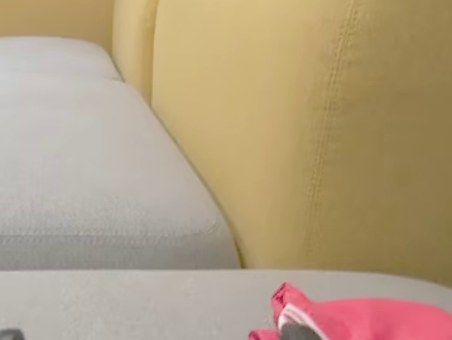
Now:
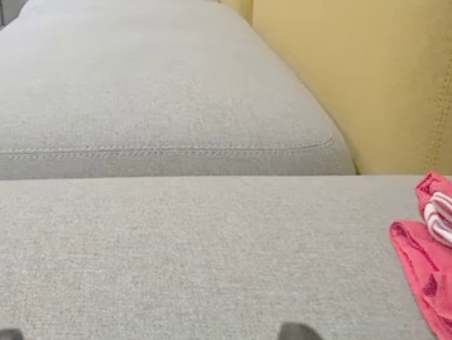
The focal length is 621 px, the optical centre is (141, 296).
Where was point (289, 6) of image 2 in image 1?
[182, 92]
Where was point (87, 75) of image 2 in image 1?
out of view
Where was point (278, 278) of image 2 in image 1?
out of view
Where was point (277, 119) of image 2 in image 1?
[162, 206]
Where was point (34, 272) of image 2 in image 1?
out of view
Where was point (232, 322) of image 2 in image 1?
out of view
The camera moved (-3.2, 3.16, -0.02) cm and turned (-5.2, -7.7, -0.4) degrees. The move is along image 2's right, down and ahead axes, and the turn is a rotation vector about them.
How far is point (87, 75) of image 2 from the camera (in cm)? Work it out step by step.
In image 1: out of view, so can't triangulate
Depth ≈ 79.7 cm
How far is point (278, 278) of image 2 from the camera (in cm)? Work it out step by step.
In image 1: out of view, so can't triangulate
Depth ≈ 32.3 cm
